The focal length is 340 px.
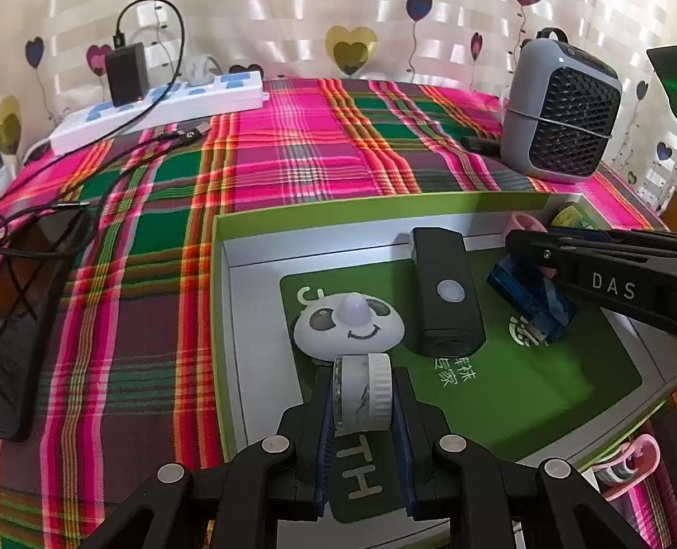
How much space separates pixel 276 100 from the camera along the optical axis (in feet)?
1.137

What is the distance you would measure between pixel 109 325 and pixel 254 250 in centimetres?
8.6

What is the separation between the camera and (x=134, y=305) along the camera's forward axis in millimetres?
154

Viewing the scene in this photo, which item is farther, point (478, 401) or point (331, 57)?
point (331, 57)

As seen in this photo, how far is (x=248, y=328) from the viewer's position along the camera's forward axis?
5.88 inches

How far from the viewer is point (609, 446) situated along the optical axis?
0.083 metres

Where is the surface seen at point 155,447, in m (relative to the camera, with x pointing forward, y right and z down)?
(0.110, -0.074, 0.067)

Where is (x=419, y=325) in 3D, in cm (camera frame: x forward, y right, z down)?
(13.9, 3.4, 2.1)

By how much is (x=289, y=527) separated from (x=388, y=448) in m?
0.048

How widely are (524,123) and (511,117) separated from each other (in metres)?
0.015

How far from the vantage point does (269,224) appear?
0.522 ft

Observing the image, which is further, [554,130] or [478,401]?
[554,130]

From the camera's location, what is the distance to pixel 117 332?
5.61 inches

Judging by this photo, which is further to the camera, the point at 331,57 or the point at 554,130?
the point at 331,57

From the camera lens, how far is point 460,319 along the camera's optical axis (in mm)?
134

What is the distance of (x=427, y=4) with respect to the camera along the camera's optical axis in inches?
13.38

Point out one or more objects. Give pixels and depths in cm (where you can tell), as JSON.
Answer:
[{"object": "small white roll", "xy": [362, 404], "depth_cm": 10.4}, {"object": "black phone", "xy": [19, 318]}, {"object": "green-rimmed box", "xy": [226, 301]}, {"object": "white panda-face disc", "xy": [348, 326], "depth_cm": 12.7}, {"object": "white power strip", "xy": [163, 109], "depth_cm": 29.2}]

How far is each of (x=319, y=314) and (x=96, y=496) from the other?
0.125 meters
